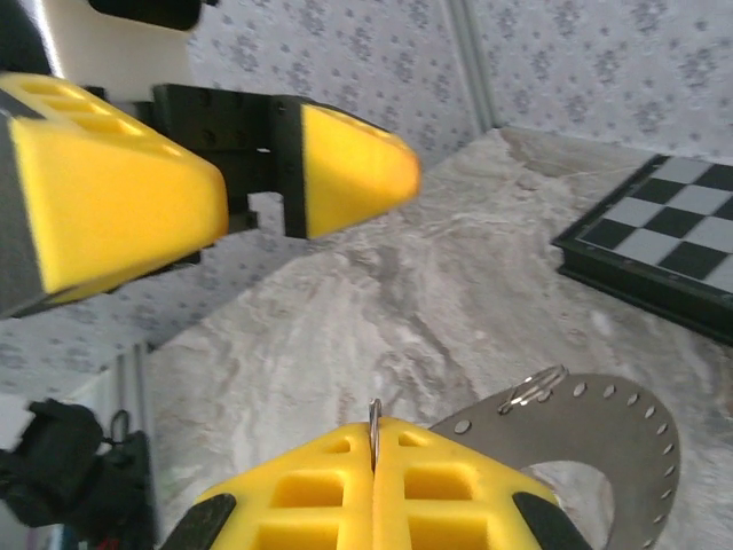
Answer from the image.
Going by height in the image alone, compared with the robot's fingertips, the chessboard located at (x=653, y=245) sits higher.
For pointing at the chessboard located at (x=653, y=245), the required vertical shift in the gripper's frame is down.
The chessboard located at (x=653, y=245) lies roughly 41 centimeters from the fingertips.
